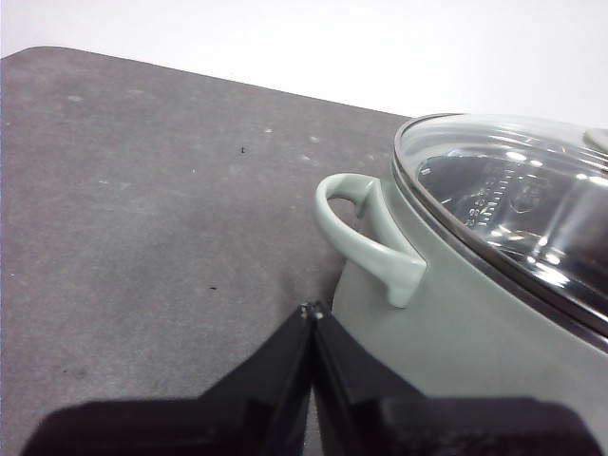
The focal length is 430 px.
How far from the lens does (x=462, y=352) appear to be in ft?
0.561

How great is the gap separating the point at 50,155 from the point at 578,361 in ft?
1.436

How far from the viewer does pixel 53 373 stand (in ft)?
0.757

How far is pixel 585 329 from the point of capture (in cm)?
14.1

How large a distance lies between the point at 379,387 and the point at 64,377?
21.2cm

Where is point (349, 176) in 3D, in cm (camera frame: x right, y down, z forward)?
(2.0, -2.8, 22.6)

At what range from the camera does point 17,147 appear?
0.402 meters

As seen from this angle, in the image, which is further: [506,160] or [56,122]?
[56,122]

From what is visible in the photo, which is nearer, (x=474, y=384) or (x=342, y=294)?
(x=474, y=384)

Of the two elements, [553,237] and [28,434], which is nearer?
[28,434]

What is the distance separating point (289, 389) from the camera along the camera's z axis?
0.088 m

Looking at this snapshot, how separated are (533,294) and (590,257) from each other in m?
0.212

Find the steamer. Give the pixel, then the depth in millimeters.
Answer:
(457, 324), 171 millimeters

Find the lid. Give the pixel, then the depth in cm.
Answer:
(512,204), 31.5 cm

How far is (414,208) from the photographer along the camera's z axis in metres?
0.186

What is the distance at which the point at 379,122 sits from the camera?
0.720 metres

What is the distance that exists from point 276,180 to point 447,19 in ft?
1.478

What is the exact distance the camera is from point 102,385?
0.759ft

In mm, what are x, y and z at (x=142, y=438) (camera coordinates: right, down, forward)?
(-20, 25, 52)
